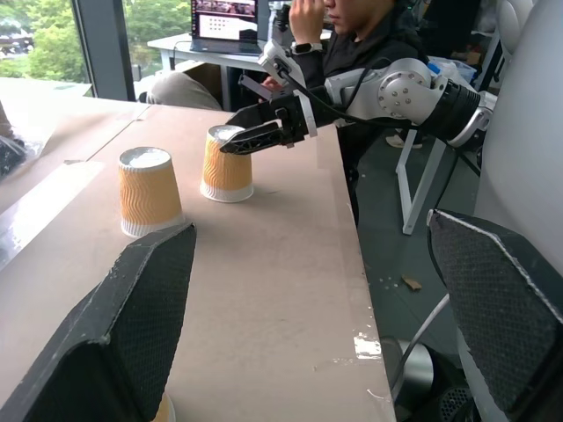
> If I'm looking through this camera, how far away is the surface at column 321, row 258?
Looks like 38.5 centimetres.
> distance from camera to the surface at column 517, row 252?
It's 7.0 centimetres away.
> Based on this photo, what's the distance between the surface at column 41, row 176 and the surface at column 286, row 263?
Estimated: 35.9 centimetres.
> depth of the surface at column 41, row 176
About 46.6 centimetres.
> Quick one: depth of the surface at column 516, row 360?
That's 6.6 centimetres.
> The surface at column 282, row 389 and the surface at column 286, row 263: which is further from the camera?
The surface at column 286, row 263 is the more distant one.
